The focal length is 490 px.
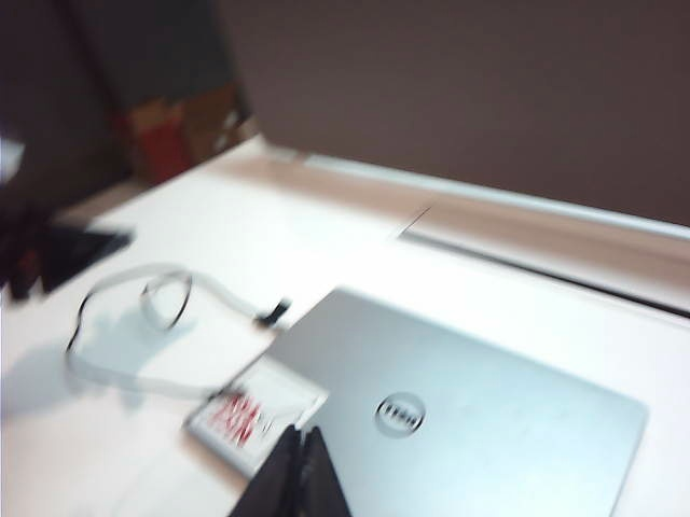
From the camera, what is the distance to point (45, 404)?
508mm

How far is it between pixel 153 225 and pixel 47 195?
2.286 meters

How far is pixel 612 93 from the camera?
508mm

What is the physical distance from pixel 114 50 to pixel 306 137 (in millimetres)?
2186

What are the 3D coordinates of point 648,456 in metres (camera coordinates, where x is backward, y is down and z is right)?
(-0.373, 0.152, 0.226)

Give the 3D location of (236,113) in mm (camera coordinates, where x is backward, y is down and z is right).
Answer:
(-2996, -874, -699)

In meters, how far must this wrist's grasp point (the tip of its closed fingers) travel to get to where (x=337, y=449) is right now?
0.320

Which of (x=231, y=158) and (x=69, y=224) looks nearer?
(x=69, y=224)

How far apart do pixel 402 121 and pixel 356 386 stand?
41.2 centimetres

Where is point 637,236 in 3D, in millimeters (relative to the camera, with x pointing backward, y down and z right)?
(-595, -25, 346)

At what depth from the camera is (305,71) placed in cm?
75.5

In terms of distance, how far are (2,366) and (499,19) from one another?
68.0cm

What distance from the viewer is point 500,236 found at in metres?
0.638

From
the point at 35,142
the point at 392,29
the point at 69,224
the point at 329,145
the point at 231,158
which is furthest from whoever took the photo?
the point at 35,142

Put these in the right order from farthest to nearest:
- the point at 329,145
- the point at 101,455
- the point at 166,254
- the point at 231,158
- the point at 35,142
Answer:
the point at 35,142
the point at 231,158
the point at 329,145
the point at 166,254
the point at 101,455

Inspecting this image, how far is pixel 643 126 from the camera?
51.2 centimetres

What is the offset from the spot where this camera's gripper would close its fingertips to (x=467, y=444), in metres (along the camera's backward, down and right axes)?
(-0.286, 0.109, 0.099)

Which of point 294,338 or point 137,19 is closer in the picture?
point 294,338

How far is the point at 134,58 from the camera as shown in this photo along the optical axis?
2.610 metres

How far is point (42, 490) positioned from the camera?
42.2 cm

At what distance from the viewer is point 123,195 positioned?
2.817 m

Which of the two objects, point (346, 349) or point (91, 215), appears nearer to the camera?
point (346, 349)

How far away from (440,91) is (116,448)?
541 millimetres

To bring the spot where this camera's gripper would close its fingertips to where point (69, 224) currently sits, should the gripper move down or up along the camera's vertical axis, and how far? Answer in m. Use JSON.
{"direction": "up", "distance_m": 0.064}

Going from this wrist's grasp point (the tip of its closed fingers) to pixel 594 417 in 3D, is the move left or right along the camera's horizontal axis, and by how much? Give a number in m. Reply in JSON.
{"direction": "right", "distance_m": 0.199}

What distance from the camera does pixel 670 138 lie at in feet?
1.653

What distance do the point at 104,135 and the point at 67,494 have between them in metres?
2.775
